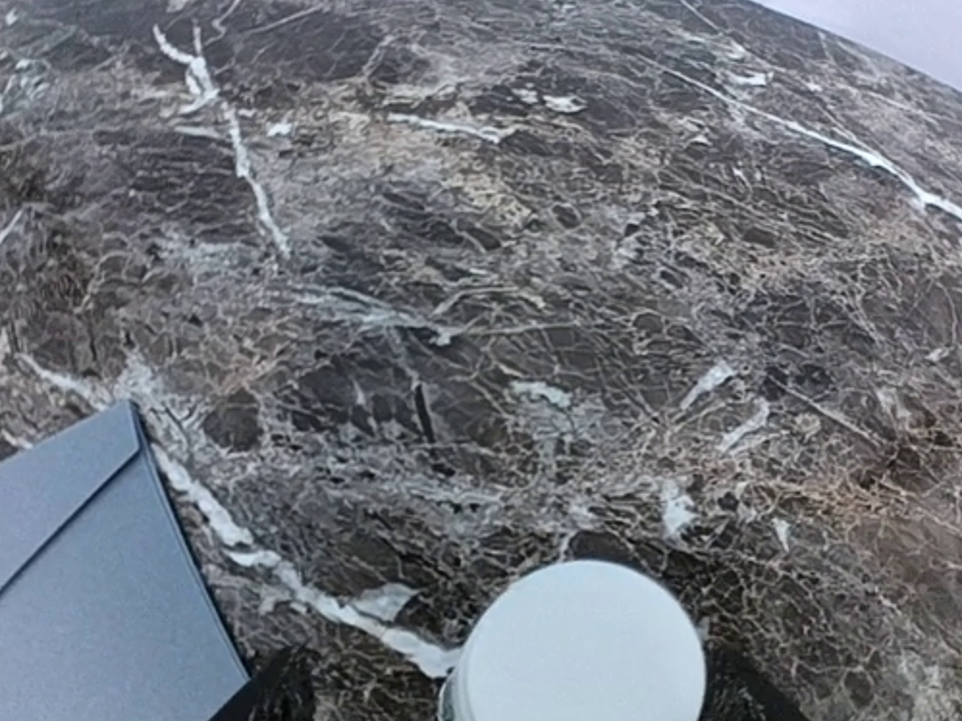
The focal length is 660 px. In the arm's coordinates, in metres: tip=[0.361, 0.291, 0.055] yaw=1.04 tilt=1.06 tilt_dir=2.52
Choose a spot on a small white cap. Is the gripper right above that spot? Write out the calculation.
Small white cap: at (581, 677)
Spot straight below the gripper: (506, 682)
Offset right in the image ≈ 0.001 m
Offset up in the image ≈ -0.004 m
Image right, in the arm's axes = (cos(yaw), sin(yaw)) = (cos(1.04), sin(1.04)) = (0.506, 0.862)
Image up, in the arm's axes = (-sin(yaw), cos(yaw)) = (-0.862, 0.506)
Move = offset right · image right + offset up · image up = 0.001 · (0.506, 0.862) + (-0.004) · (-0.862, 0.506) = (0.004, -0.001) m
New position = tip + move = (0.361, 0.291) + (0.004, -0.001) = (0.365, 0.290) m
Distance to move = √(0.004² + (-0.001)²) = 0.004 m
Lined up (within 0.02 m)? 0.004 < 0.02, so yes
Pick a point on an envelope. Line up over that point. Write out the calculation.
Envelope: at (70, 652)
Spot straight below the gripper: (506, 682)
Offset right in the image ≈ -0.095 m
Offset up in the image ≈ -0.001 m
Image right, in the arm's axes = (cos(yaw), sin(yaw)) = (cos(1.04), sin(1.04)) = (0.506, 0.862)
Image up, in the arm's axes = (-sin(yaw), cos(yaw)) = (-0.862, 0.506)
Move = offset right · image right + offset up · image up = -0.095 · (0.506, 0.862) + (-0.001) · (-0.862, 0.506) = (-0.047, -0.082) m
New position = tip + move = (0.361, 0.291) + (-0.047, -0.082) = (0.314, 0.209) m
Distance to move = √((-0.047)² + (-0.082)²) = 0.095 m
Lined up already (within 0.02 m)? 0.095 ≥ 0.02, so no
